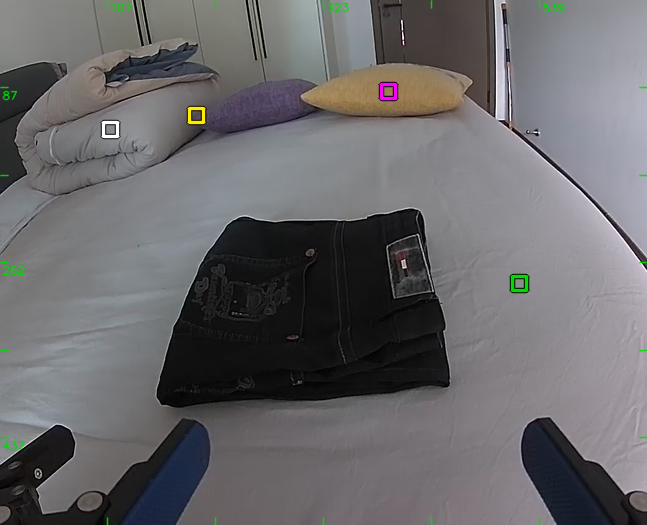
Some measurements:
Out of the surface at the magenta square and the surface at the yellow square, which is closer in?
the surface at the magenta square
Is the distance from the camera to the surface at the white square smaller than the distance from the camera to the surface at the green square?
no
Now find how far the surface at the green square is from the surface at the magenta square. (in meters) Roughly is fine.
approx. 0.74m
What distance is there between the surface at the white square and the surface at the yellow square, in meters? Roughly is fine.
approx. 0.31m
